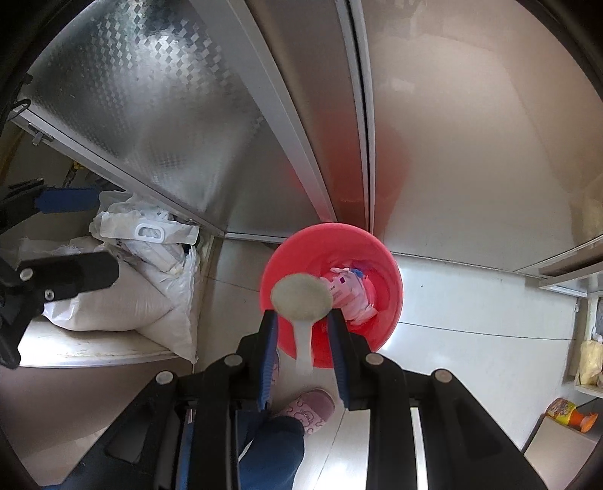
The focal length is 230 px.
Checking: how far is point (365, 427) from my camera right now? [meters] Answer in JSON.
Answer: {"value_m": 0.447}
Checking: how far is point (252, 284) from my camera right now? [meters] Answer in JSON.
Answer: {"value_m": 0.601}
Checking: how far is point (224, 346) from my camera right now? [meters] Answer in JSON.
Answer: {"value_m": 0.584}
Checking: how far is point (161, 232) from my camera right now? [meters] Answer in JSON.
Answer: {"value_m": 0.444}
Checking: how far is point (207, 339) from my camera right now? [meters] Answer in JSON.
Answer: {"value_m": 0.601}
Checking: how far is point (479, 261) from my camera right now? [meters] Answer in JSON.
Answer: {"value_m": 0.403}
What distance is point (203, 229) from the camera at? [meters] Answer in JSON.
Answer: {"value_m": 0.552}
